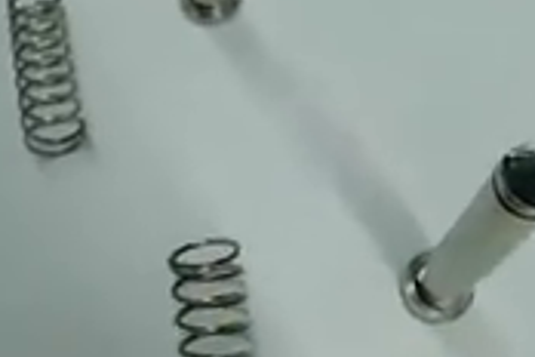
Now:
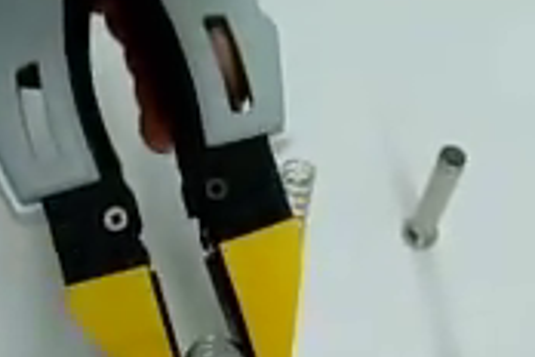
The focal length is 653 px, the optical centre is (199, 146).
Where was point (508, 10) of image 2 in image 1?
out of view
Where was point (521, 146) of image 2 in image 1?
out of view
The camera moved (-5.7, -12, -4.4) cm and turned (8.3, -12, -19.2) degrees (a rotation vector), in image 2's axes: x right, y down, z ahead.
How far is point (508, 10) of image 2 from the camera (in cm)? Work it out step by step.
Same point in image 1: out of view, so can't triangulate
Depth by eye ≈ 37.8 cm
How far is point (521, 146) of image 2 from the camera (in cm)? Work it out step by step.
Same point in image 1: out of view, so can't triangulate
Depth by eye ≈ 31.1 cm
